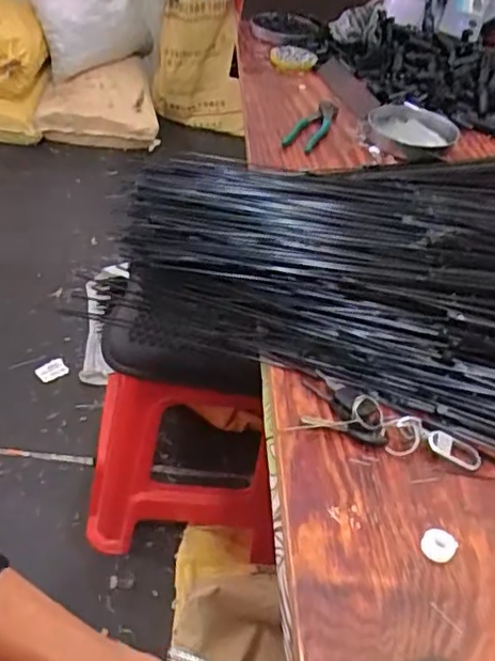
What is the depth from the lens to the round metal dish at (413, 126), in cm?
96.0
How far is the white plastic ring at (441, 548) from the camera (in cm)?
46.0
